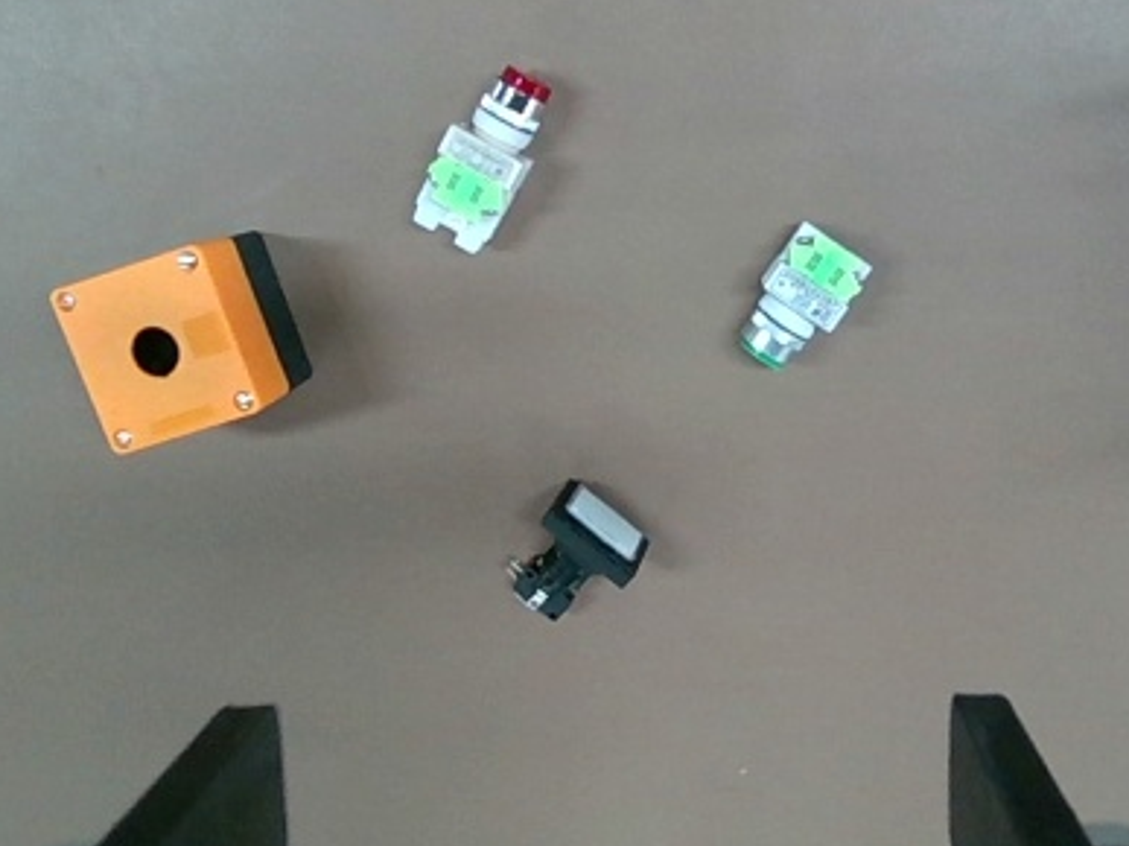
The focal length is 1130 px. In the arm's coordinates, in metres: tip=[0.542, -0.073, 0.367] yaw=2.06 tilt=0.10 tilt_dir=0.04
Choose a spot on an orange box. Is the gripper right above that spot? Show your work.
Orange box: pixel (182, 342)
Spot straight below the gripper: (708, 287)
Error right in the image ≈ -0.224 m
Error up in the image ≈ -0.010 m
Image right, in the arm's axes = (cos(yaw), sin(yaw)) = (cos(2.06), sin(2.06)) = (-0.470, 0.883)
Image up, in the arm's axes = (-sin(yaw), cos(yaw)) = (-0.883, -0.470)
Move = error right × image right + error up × image up = -0.224 × (-0.470, 0.883) + (-0.010) × (-0.883, -0.470) = (0.114, -0.193) m
Target = tip + move = (0.542, -0.073) + (0.114, -0.193) = (0.656, -0.266) m
Distance to move = √(0.114² + (-0.193)²) = 0.224 m
Lined up (within 0.02 m)? 0.224 ≥ 0.02, so no
